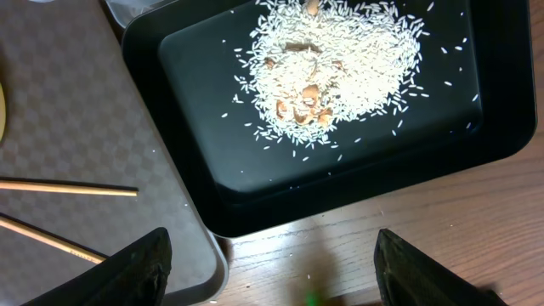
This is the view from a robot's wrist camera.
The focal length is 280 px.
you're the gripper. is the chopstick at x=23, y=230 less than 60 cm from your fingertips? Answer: yes
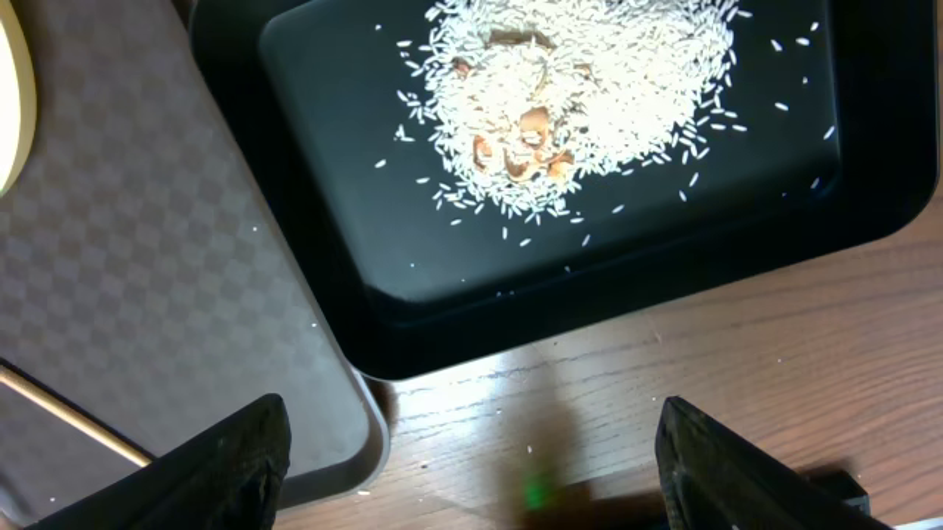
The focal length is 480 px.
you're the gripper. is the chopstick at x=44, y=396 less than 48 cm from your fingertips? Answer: yes
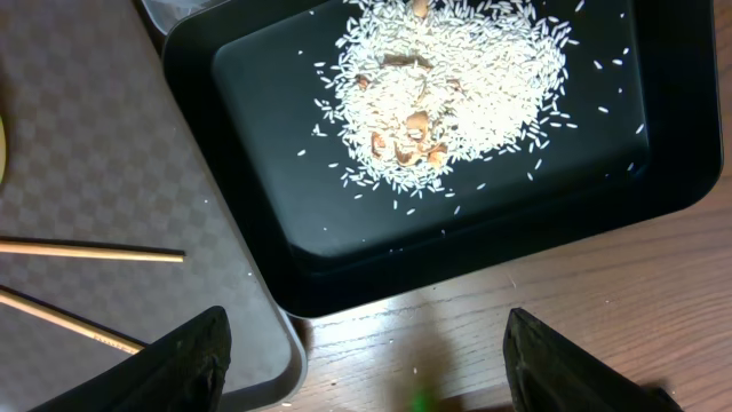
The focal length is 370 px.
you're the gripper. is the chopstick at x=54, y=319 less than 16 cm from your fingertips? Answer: no
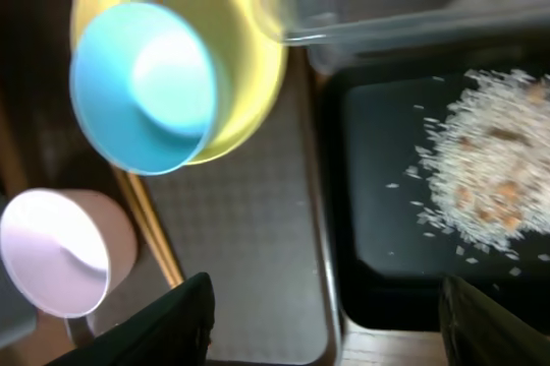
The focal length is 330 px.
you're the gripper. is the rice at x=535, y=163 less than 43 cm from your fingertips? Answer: yes
